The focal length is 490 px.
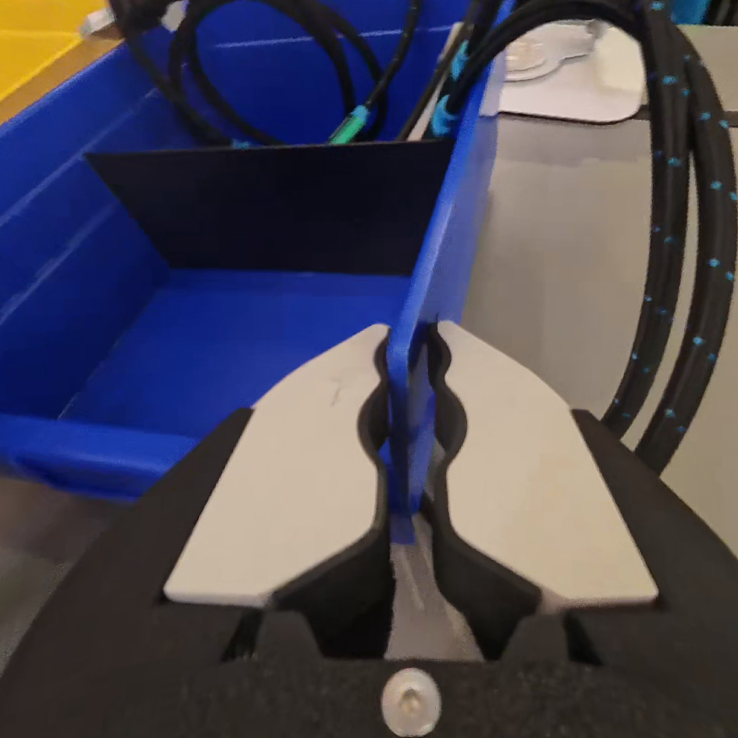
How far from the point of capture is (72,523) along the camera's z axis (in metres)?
0.237

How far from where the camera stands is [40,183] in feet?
0.796

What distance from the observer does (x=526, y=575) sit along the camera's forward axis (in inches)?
2.49

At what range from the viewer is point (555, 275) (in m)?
0.278

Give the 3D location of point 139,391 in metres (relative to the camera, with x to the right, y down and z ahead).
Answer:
(-0.109, 0.011, 0.254)

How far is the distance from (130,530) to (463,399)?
0.060m

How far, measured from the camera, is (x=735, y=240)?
0.303 feet

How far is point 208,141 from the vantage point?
1.065 ft

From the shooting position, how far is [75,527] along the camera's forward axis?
235 mm

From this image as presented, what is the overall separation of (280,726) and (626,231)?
31.9 centimetres

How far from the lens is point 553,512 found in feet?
0.234

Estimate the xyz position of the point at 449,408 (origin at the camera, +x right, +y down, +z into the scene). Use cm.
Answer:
(1.8, 0.8, 10.1)

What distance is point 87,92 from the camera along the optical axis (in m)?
0.259

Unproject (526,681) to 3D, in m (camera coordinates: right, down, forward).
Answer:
(0.017, 0.033, 0.049)
